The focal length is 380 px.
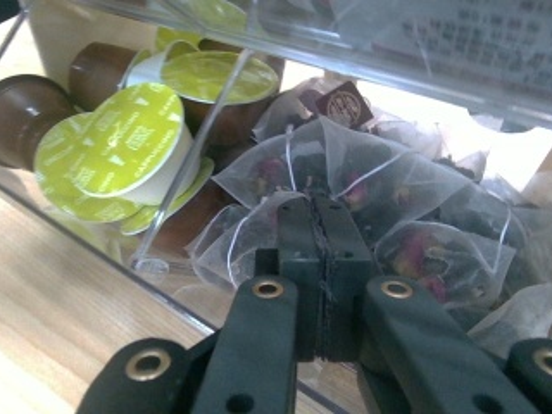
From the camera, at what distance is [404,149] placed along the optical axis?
0.455 feet

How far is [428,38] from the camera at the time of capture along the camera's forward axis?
0.080 meters

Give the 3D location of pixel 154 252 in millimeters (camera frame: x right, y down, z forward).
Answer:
(-46, 17, 142)

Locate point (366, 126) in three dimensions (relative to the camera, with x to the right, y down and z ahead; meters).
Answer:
(0.039, -0.034, 0.161)

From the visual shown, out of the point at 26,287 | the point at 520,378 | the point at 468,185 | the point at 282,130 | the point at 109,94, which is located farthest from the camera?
the point at 26,287

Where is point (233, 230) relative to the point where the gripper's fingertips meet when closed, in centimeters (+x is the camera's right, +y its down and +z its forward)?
(-2.6, 0.3, 3.5)

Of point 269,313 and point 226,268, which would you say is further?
point 226,268

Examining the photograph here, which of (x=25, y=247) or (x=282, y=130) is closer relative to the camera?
(x=282, y=130)

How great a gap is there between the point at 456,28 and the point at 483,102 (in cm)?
2.1

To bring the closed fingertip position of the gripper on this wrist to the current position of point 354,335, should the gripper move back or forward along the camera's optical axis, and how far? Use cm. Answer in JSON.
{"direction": "back", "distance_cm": 3.2}

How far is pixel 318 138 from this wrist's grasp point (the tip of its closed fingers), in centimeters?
5.4

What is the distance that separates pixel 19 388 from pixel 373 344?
19.1 centimetres

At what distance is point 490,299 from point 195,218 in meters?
0.111

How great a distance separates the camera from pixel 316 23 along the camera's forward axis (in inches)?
3.90

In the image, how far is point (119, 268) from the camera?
0.423ft

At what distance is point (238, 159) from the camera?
0.154 m

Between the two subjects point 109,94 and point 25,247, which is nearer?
point 109,94

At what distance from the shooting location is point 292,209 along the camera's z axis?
109 millimetres

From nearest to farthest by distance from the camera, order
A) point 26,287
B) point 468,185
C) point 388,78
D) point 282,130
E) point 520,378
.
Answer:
point 520,378, point 388,78, point 468,185, point 282,130, point 26,287

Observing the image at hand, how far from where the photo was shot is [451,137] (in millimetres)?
157

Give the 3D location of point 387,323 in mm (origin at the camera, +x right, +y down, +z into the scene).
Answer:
(18, 19, 62)

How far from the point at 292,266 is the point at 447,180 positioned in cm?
8.7

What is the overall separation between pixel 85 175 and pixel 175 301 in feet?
0.215

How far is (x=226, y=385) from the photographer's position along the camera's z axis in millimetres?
49

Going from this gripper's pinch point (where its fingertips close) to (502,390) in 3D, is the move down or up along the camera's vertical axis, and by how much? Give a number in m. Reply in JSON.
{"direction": "down", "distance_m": 0.017}

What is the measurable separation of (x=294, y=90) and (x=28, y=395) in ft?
0.626

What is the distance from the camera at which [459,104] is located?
0.296 ft
